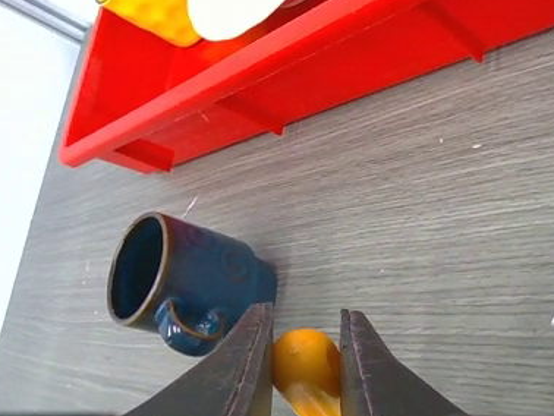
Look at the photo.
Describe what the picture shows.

A gripper holds an orange object above a grey wood-grain surface, where a dark blue mug lies on its side near a red bin with a few items in it.

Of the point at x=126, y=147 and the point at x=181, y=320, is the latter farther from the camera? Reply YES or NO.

NO

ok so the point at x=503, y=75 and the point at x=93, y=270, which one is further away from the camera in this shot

the point at x=93, y=270

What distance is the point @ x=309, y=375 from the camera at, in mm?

about 131mm

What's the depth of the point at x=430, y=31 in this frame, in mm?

about 255mm

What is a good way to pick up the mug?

Grip it gently but firmly by the handle or around its body, since it may be breakable.

